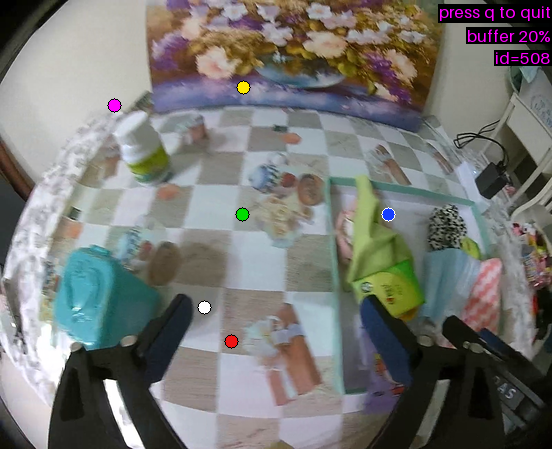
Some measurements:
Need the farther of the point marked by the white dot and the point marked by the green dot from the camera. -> The point marked by the green dot.
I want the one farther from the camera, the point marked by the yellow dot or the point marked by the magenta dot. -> The point marked by the magenta dot.
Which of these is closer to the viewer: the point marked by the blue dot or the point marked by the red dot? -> The point marked by the red dot.
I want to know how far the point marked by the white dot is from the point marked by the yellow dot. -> Approx. 38.3cm.
